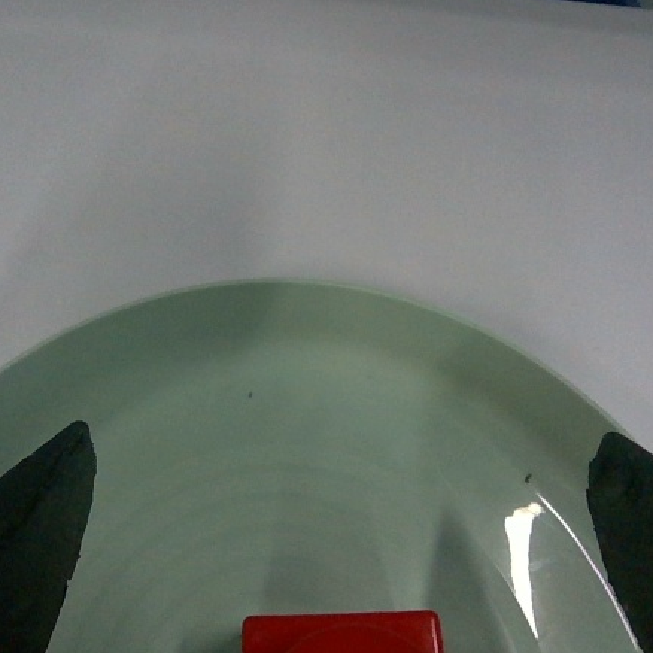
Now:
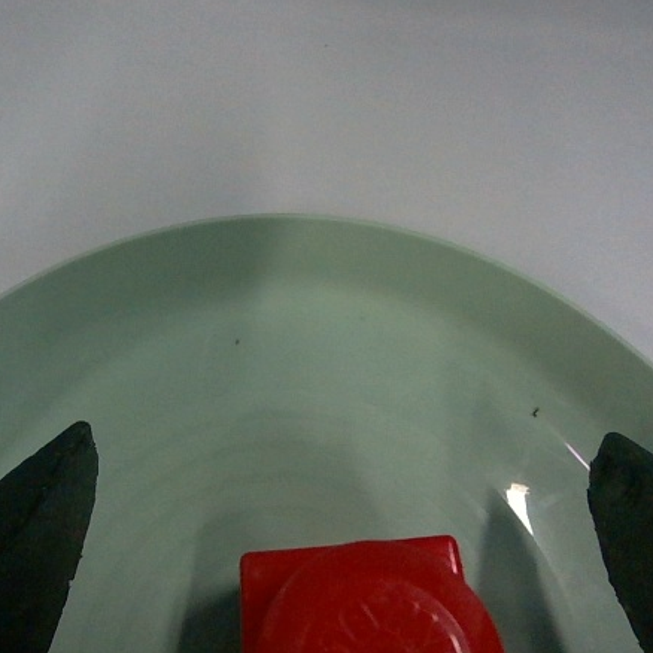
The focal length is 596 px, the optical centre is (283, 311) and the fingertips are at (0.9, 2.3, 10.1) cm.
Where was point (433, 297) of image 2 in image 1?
[430, 362]
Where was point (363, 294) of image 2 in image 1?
[362, 356]
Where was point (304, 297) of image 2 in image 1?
[306, 357]
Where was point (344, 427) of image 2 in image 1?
[342, 485]
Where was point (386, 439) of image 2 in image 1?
[383, 498]
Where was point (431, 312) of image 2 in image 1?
[428, 376]
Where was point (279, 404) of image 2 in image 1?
[281, 460]
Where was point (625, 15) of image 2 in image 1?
[642, 78]
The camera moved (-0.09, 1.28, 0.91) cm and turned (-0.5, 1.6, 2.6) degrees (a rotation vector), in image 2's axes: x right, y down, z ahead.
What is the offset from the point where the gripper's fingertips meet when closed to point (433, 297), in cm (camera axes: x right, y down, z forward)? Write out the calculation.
Match in image 1: (430, 362)
Lens distortion: small
Corrected for the turn = (430, 362) rotated by (0.5, -1.6, -2.6) degrees = (414, 350)
Disparity in y = 350 - 297 = 53 px
Pixels from centre = 350 - 311 = 39 px
Depth = (focal length * move down - pixels from centre * move ahead) / disparity = (596 * 1.28 - 39 * 0.91) / 53 = (762.88 - 35.49) / 53 = 727.39 / 53 = 13.7 cm
Right of the camera = (x - centre x) * depth / focal length = (433 - 283) * 13.7 / 596 = 3.4 cm
Down from the camera = (y - centre y) * depth / focal length = (297 - 311) * 13.7 / 596 = -0.3 cm
Offset = (right, down, depth) - fingertips = (3.4, -0.3, 13.7) - (0.9, 2.3, 10.1) = (2.5, -2.6, 3.6) cm
Would closing now pinch that exact spot? no
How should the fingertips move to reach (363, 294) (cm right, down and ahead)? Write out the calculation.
Match in image 1: (362, 356)
Lens distortion: small
Corrected for the turn = (362, 356) rotated by (0.5, -1.6, -2.6) degrees = (347, 347)
Disparity in y = 347 - 294 = 53 px
Pixels from centre = 347 - 311 = 36 px
Depth = (focal length * move down - pixels from centre * move ahead) / disparity = (596 * 1.28 - 36 * 0.91) / 53 = (762.88 - 32.76) / 53 = 730.12 / 53 = 13.8 cm
Right of the camera = (x - centre x) * depth / focal length = (363 - 283) * 13.8 / 596 = 1.9 cm
Down from the camera = (y - centre y) * depth / focal length = (294 - 311) * 13.8 / 596 = -0.4 cm
Offset = (right, down, depth) - fingertips = (1.9, -0.4, 13.8) - (0.9, 2.3, 10.1) = (1.0, -2.7, 3.7) cm
Would closing now pinch that exact spot? no
